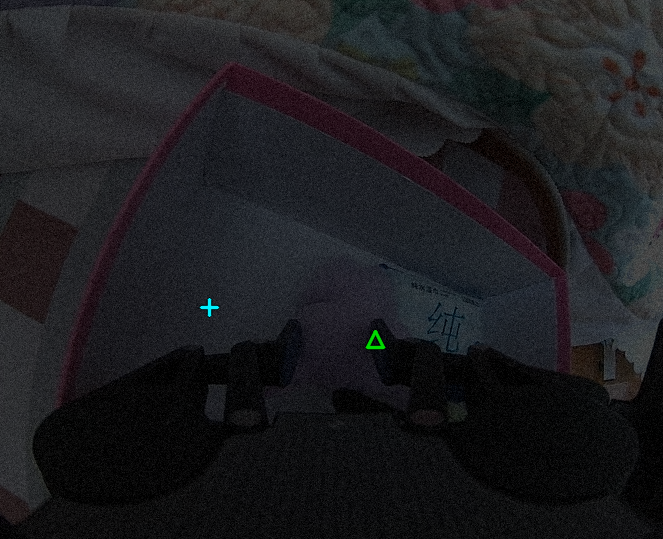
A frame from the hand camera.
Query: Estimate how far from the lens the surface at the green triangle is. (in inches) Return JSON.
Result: {"result_in": 5.2}
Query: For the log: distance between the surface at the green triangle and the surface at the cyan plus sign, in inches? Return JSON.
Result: {"result_in": 4.2}
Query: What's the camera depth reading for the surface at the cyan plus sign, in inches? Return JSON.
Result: {"result_in": 7.1}
